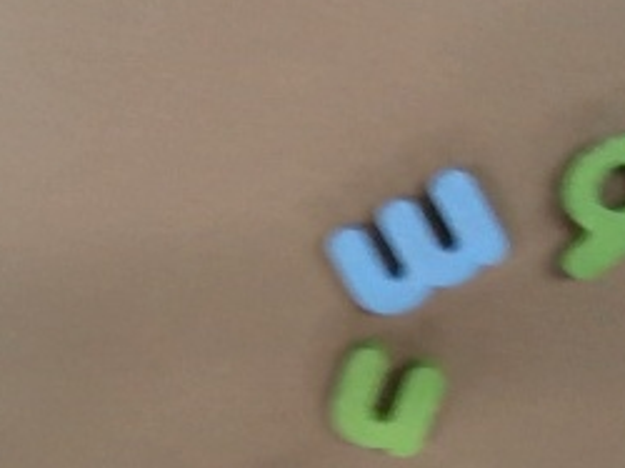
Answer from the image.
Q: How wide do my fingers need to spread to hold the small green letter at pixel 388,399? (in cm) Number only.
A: 2.6
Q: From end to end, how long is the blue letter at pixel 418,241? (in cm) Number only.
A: 3.9
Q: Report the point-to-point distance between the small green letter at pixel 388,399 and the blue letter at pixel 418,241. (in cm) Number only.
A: 4.3
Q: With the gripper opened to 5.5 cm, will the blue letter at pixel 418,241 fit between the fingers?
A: yes
